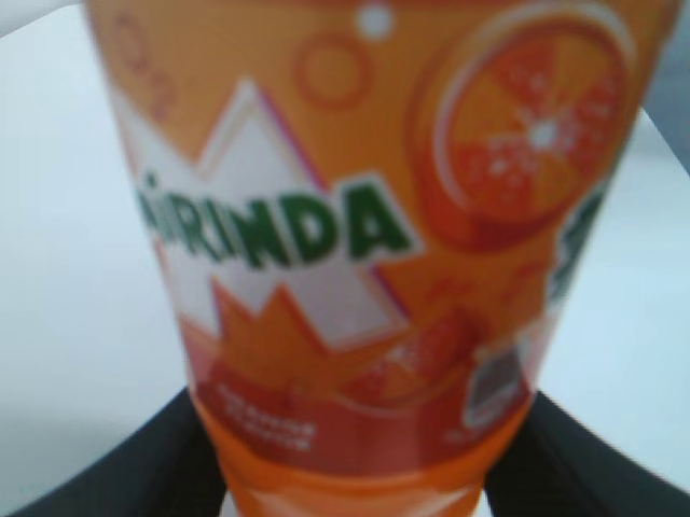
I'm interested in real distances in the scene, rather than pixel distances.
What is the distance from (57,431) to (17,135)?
0.19 metres

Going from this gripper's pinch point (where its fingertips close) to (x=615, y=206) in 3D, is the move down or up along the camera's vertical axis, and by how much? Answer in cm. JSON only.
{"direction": "up", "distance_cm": 5.2}

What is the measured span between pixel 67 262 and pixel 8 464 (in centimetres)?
9.1

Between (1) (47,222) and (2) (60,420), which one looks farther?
(1) (47,222)

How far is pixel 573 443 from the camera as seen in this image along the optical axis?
82 millimetres

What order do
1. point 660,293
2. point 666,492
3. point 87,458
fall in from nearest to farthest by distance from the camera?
point 666,492, point 87,458, point 660,293

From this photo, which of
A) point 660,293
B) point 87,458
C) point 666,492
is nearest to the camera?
point 666,492

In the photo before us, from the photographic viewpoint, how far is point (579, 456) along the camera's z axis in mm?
79

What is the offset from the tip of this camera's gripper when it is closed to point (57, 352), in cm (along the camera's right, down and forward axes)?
(-11.3, 0.9, 8.3)

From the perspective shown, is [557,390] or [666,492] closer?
[666,492]

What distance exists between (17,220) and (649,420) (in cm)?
28.1

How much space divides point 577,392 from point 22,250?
0.787ft

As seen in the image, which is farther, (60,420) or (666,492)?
(60,420)

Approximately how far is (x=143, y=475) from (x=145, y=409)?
0.13 m

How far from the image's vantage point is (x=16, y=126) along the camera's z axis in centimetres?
30.1

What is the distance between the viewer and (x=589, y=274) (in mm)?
245

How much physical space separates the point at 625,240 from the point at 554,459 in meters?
0.22

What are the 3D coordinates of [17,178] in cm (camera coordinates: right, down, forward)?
(-16.8, -3.3, 27.1)

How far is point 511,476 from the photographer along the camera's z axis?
0.316ft

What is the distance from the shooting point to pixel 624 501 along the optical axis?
0.07m

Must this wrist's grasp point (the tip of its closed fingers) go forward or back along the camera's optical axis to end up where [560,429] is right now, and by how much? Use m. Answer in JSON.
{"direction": "back", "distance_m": 0.034}

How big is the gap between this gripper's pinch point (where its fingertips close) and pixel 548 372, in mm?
112

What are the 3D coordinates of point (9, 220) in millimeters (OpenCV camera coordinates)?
(-159, -11, 250)

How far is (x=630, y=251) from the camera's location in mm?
260

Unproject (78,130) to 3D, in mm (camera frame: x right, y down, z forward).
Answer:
(-155, -65, 305)

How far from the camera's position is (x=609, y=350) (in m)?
0.21

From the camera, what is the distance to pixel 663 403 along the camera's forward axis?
200mm
